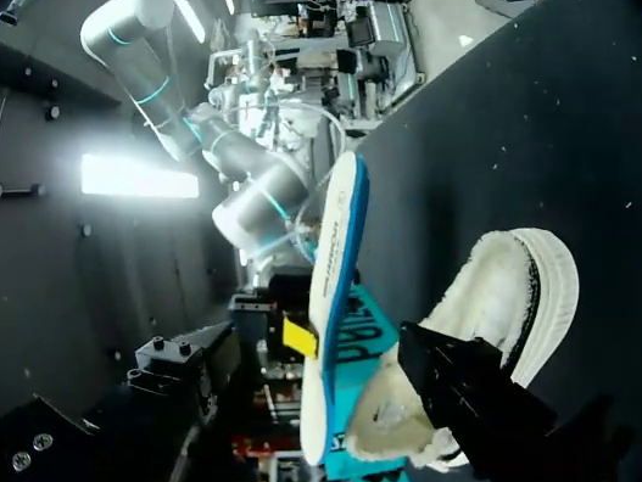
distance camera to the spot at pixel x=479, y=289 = 5.5 inches
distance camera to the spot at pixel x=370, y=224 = 22.8 inches
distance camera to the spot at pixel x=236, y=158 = 17.8 inches
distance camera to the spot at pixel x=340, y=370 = 13.7 inches
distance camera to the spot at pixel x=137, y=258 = 105.8 inches
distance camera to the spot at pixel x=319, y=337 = 6.8 inches
